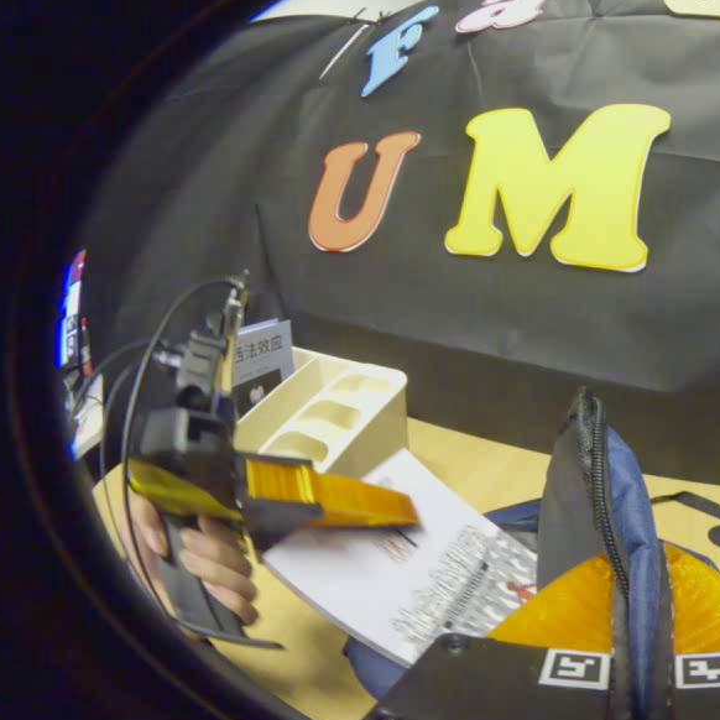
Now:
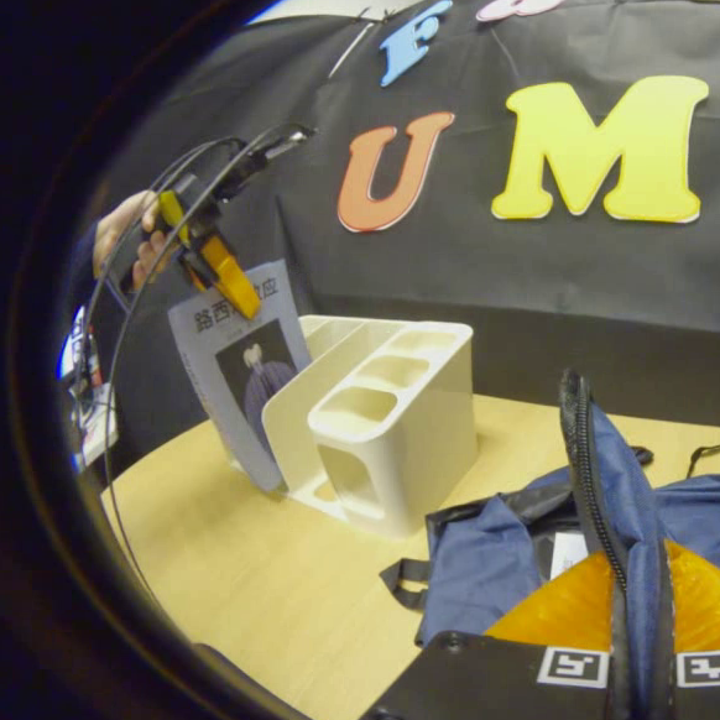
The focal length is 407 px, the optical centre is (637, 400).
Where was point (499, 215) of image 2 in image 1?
[451, 250]
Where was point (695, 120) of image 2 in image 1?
[652, 156]
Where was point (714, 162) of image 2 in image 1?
[668, 204]
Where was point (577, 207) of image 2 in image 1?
[524, 247]
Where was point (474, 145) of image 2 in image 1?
[435, 170]
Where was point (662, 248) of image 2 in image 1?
[607, 296]
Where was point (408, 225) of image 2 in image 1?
[370, 250]
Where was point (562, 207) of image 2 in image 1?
[510, 246]
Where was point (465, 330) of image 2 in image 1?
[400, 378]
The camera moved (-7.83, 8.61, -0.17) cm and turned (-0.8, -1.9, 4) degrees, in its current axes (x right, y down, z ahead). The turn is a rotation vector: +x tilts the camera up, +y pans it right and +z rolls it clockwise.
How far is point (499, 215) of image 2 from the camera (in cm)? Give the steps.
In image 1: (451, 250)
Lens distortion: too large to triangulate
Depth by eye ≈ 62.2 cm
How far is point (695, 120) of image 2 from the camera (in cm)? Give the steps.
In image 1: (652, 156)
Lens distortion: too large to triangulate
Depth by eye ≈ 49.3 cm
